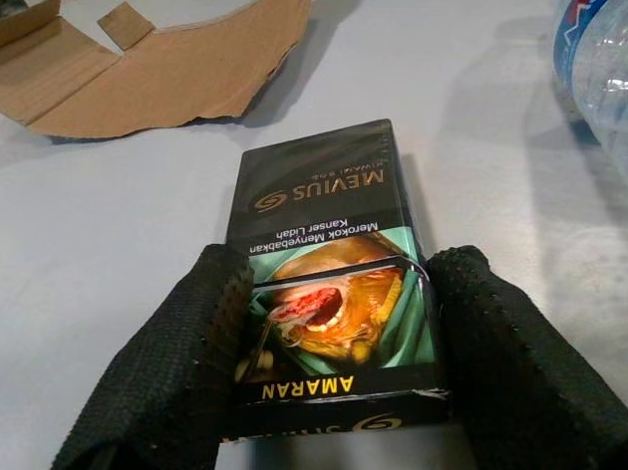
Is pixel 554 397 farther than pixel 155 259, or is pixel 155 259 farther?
pixel 155 259

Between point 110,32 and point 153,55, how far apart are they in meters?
0.044

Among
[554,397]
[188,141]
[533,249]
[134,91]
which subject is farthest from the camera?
[134,91]

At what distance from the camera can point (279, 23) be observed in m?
0.239

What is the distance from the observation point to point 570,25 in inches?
5.00

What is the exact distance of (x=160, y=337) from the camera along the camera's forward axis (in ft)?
0.214

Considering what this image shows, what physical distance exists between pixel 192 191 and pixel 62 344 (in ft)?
0.247

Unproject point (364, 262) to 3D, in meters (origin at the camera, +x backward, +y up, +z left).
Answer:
(-0.098, -0.007, -0.012)

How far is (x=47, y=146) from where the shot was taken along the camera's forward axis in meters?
0.251

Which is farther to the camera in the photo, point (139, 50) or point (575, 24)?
point (139, 50)

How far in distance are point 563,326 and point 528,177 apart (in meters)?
0.055

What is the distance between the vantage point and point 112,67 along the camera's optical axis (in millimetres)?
302

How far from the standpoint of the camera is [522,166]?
5.48 inches

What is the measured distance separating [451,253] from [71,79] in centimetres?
30.2

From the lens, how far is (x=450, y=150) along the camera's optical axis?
0.153 meters

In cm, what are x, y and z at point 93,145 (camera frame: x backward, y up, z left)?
(-23.3, 5.2, 12.8)

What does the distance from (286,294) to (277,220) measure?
0.028 meters

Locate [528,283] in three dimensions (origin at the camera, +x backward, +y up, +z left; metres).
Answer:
(-0.112, -0.013, -0.060)

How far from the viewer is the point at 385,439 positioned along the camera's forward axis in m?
0.091

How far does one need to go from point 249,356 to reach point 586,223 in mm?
104

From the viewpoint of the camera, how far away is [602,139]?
121mm

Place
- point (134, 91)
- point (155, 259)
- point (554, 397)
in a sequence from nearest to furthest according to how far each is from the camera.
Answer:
point (554, 397) < point (155, 259) < point (134, 91)

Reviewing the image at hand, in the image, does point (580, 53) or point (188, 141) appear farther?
point (188, 141)
